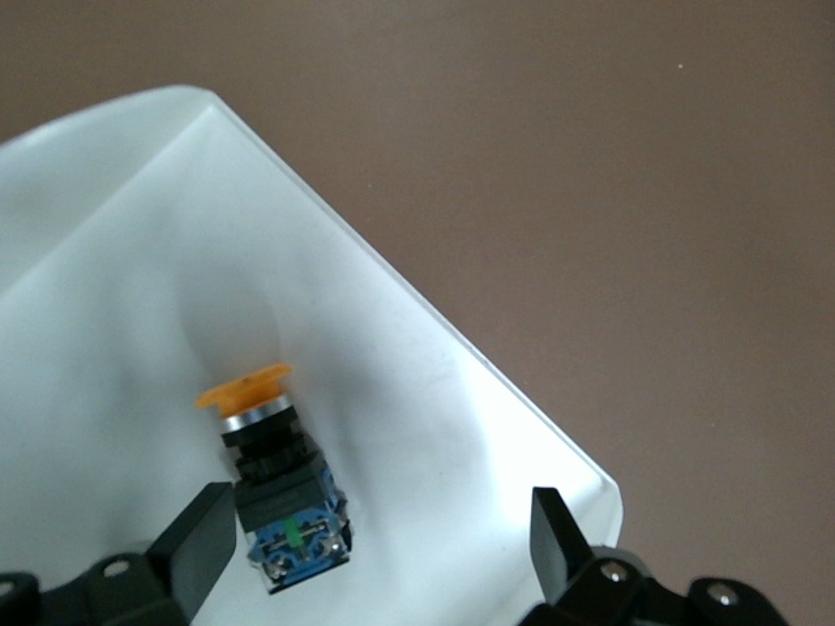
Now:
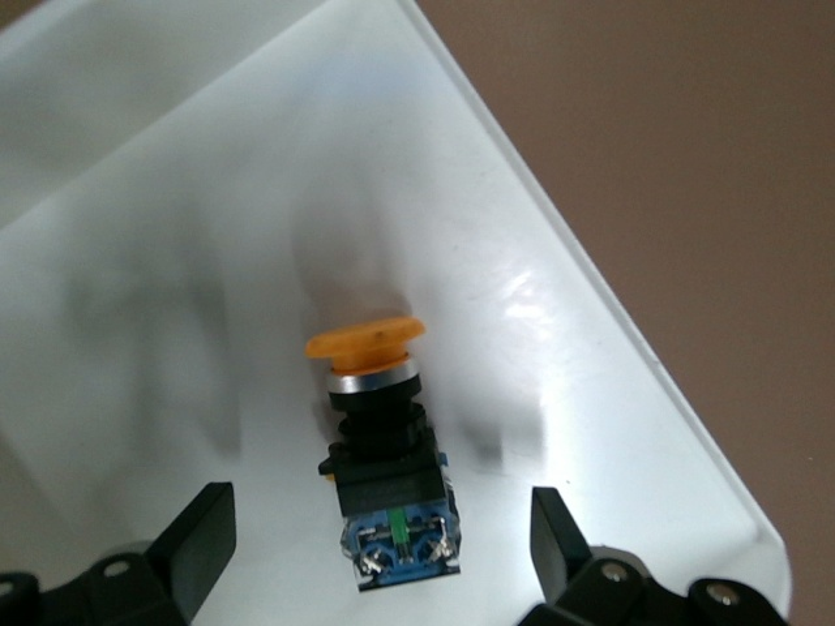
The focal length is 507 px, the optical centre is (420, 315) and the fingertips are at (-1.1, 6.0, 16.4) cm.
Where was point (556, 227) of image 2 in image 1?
[392, 271]
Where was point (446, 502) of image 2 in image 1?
[327, 504]
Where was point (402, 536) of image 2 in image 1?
[297, 540]
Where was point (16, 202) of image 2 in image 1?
out of view
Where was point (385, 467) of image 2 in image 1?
[273, 485]
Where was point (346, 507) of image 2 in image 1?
[247, 525]
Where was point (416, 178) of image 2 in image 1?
[273, 254]
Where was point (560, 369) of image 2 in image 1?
[415, 380]
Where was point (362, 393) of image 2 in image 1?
[244, 428]
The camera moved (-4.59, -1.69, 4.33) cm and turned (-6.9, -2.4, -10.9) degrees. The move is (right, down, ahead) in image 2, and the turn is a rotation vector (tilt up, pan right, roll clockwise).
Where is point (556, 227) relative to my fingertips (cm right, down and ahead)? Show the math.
Same point in image 1: (392, 271)
Lens distortion: small
Without the rotation = (392, 271) rotated by (6.9, 2.4, 10.9) degrees = (428, 206)
Disparity in x = 428 - 556 = -128 px
Pixels from centre = 428 - 420 = 8 px
Depth = (focal length * move right - pixels from centre * move ahead) / disparity = (507 * (-4.59) - 8 * 4.33) / (-128) = (-2327.13 - 34.64) / (-128) = -2361.77 / (-128) = 18.5 cm
Right of the camera = (x - centre x) * depth / focal length = (556 - 420) * 18.5 / 507 = 5.0 cm
Down from the camera = (y - centre y) * depth / focal length = (227 - 315) * 18.5 / 507 = -3.2 cm
Offset = (right, down, depth) - fingertips = (5.0, -3.2, 18.5) - (-1.1, 6.0, 16.4) = (6.1, -9.2, 2.1) cm
Would closing now pinch that exact spot? no
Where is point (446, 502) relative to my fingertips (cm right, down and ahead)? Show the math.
Same point in image 1: (327, 504)
Lens distortion: small
Without the rotation = (327, 504) rotated by (6.9, 2.4, 10.9) degrees = (325, 418)
Disparity in x = 325 - 446 = -121 px
Pixels from centre = 325 - 420 = -95 px
Depth = (focal length * move right - pixels from centre * move ahead) / disparity = (507 * (-4.59) - (-95) * 4.33) / (-121) = (-2327.13 - (-411.35)) / (-121) = -1915.78 / (-121) = 15.8 cm
Right of the camera = (x - centre x) * depth / focal length = (446 - 420) * 15.8 / 507 = 0.8 cm
Down from the camera = (y - centre y) * depth / focal length = (502 - 315) * 15.8 / 507 = 5.8 cm
Offset = (right, down, depth) - fingertips = (0.8, 5.8, 15.8) - (-1.1, 6.0, 16.4) = (1.9, -0.2, -0.6) cm
Would closing now pinch that exact spot? yes
